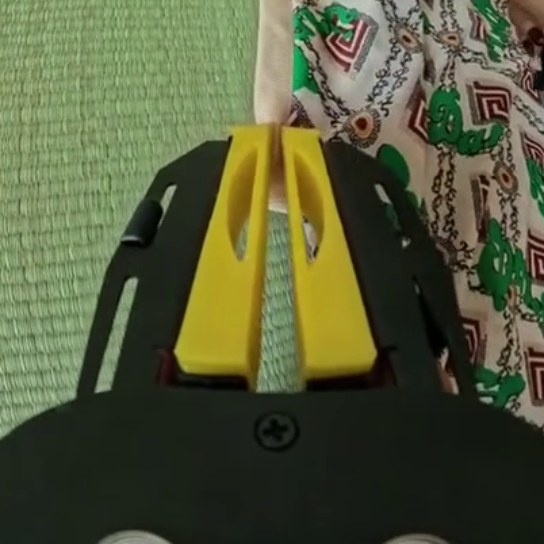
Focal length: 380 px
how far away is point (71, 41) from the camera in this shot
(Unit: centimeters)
17.7 cm
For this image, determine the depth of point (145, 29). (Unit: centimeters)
19.1 cm
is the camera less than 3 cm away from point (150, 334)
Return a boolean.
false
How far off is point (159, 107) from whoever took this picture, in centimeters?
19.4 cm
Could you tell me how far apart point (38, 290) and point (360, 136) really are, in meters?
0.212 m
